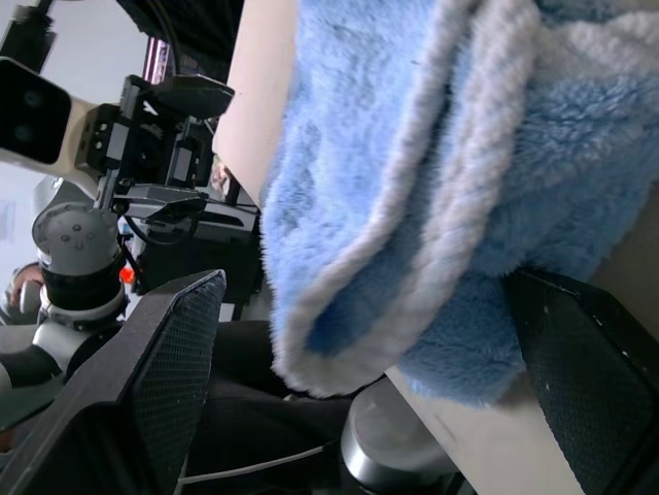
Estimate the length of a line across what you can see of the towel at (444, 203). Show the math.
True size: about 9.4 cm
Endpoints: (264, 203), (644, 203)
Apparent size = 644 - 264 = 380 px
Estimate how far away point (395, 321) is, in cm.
7.9
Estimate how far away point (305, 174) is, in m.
0.112
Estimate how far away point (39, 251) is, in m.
0.300
